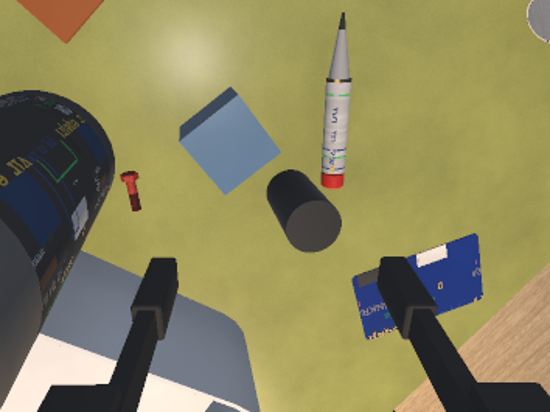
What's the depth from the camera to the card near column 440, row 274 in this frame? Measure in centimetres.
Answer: I'd say 27cm.
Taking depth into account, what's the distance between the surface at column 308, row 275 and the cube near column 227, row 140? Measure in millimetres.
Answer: About 112mm, straight-line.
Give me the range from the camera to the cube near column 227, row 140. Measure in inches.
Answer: The camera is 7in from the cube near column 227, row 140.
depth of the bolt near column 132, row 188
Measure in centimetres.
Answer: 20cm from the camera.
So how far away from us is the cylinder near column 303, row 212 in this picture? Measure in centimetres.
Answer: Its depth is about 18cm.
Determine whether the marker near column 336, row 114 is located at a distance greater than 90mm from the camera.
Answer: Yes.
